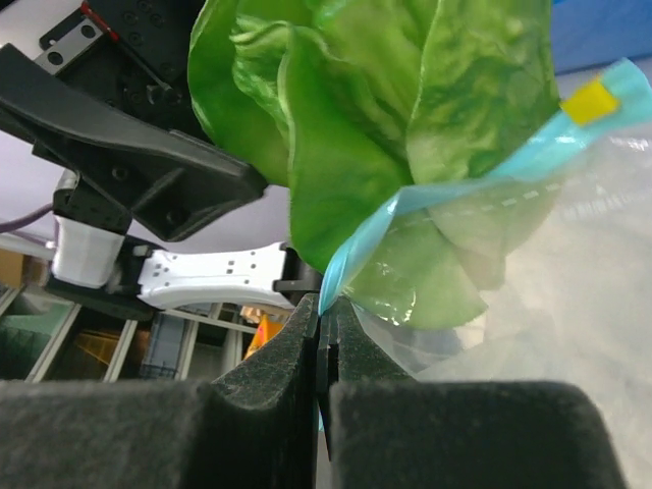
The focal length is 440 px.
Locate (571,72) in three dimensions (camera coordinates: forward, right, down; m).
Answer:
(0.356, 0.204, -0.143)

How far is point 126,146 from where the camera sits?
6.65 inches

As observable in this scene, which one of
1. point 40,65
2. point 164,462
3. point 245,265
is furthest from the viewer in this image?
point 245,265

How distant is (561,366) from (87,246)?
1.360 ft

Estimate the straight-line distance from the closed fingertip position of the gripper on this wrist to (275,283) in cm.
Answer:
32.1

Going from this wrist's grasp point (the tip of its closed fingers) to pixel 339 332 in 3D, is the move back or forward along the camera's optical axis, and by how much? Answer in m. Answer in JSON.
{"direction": "back", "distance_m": 0.045}

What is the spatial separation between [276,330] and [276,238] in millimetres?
174

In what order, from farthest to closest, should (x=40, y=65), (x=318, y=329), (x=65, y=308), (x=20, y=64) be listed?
(x=65, y=308) > (x=40, y=65) > (x=20, y=64) > (x=318, y=329)

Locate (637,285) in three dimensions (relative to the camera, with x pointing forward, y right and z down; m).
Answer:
(0.213, 0.156, 0.021)

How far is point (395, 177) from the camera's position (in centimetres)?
15.8

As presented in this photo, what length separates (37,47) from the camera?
0.666 feet

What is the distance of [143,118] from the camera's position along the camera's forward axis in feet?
0.717

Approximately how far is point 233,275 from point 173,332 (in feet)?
7.463

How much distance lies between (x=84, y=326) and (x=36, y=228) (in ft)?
6.535

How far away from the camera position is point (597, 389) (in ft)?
0.708

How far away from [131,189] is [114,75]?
0.062m

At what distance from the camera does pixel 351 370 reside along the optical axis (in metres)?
0.081

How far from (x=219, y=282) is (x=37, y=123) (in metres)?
0.327

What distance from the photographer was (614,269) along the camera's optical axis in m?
0.218

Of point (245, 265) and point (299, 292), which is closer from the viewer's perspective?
point (299, 292)

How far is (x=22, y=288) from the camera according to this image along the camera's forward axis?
238.9 cm

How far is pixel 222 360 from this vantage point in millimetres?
2805

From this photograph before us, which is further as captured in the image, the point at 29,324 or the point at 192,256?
the point at 29,324

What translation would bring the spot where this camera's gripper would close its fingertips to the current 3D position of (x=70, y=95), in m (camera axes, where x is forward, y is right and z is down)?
(0.027, -0.100, -0.078)

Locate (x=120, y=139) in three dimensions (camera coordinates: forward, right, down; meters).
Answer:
(0.169, -0.077, -0.040)

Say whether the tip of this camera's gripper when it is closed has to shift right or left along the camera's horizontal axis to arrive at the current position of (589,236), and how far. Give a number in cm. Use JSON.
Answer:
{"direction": "right", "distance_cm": 13.8}

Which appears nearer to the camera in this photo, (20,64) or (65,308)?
(20,64)
